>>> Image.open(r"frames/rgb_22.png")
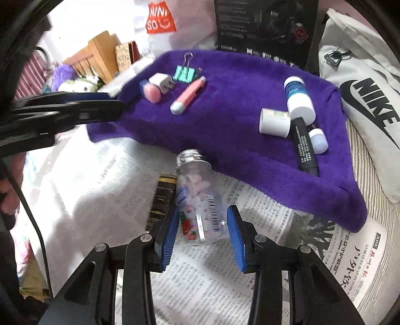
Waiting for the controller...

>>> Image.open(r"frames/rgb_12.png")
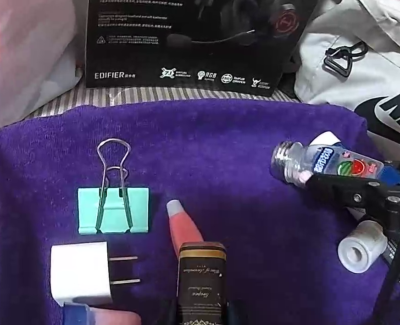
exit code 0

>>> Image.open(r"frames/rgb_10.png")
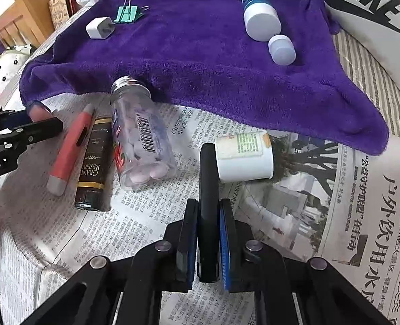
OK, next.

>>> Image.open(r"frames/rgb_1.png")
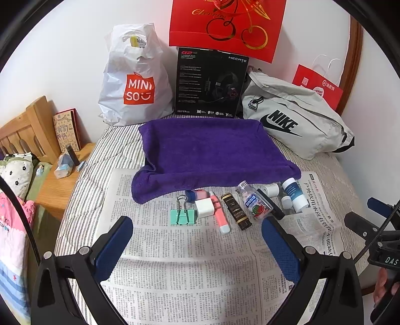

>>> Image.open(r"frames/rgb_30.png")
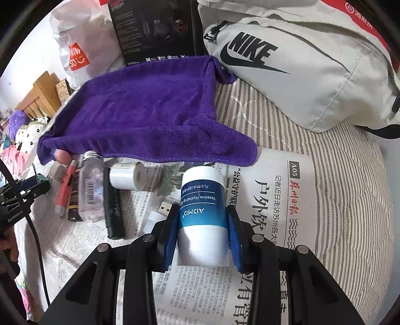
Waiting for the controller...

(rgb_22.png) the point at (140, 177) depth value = 0.166m.
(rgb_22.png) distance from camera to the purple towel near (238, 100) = 0.197m.
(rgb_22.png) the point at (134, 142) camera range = 0.192m.
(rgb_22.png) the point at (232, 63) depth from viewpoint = 0.225m.
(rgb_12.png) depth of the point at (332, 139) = 0.224m.
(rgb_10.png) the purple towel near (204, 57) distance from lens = 0.179m.
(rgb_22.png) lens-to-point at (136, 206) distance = 0.151m.
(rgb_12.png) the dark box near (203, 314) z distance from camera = 0.105m.
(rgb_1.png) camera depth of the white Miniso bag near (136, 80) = 0.322m.
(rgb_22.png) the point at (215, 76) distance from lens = 0.231m.
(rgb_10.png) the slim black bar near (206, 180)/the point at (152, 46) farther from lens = The point at (152, 46).
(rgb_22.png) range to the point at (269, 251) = 0.064m.
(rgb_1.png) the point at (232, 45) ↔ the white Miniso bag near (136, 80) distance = 0.283m.
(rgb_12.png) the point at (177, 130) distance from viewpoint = 0.211m.
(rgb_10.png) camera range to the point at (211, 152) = 0.126m.
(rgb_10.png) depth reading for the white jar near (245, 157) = 0.117m.
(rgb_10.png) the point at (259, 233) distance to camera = 0.119m.
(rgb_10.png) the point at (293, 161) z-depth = 0.133m.
